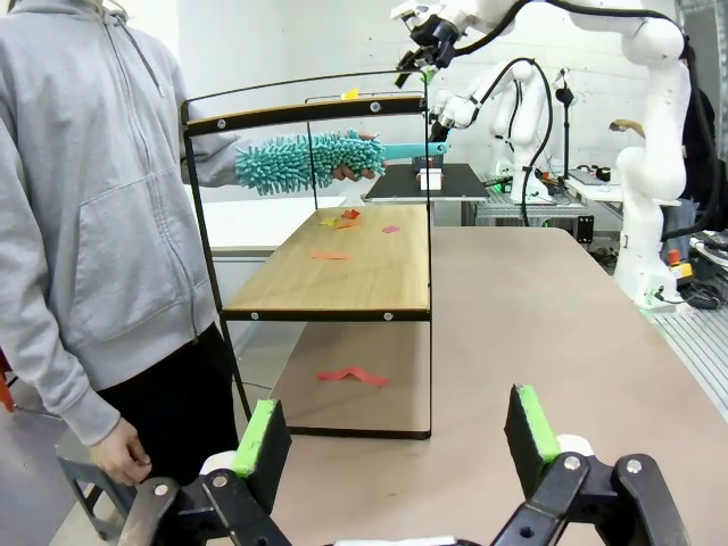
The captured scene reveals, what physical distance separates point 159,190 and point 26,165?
214 mm

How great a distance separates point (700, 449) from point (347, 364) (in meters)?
0.469

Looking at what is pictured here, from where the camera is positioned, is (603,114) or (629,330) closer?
(629,330)

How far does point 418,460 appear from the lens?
1.300ft

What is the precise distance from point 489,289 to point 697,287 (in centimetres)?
74.2

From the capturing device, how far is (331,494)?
362mm

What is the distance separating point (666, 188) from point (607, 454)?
0.696 meters

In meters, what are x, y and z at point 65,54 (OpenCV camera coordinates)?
(-0.387, -0.303, 0.348)

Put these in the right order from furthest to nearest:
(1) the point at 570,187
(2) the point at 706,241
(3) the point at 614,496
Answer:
1. (1) the point at 570,187
2. (2) the point at 706,241
3. (3) the point at 614,496

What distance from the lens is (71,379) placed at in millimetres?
401

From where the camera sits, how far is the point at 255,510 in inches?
3.37

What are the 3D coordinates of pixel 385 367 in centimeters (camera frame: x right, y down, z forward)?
(1.7, 10.0, 55.0)

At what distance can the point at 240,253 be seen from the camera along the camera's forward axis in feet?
3.563

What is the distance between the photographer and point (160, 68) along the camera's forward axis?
0.547 metres

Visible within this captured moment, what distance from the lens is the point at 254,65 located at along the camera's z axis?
2476 mm

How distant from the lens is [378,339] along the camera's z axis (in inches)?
24.41

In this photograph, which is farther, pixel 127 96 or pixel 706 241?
pixel 706 241

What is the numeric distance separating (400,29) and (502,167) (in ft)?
5.443

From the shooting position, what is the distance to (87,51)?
1.256 feet

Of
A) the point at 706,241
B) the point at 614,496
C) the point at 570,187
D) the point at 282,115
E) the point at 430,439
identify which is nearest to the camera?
the point at 614,496

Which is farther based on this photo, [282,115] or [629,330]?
[629,330]

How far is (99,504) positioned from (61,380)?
3.863ft

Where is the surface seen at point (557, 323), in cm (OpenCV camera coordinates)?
(29.9, 4.7, 61.6)
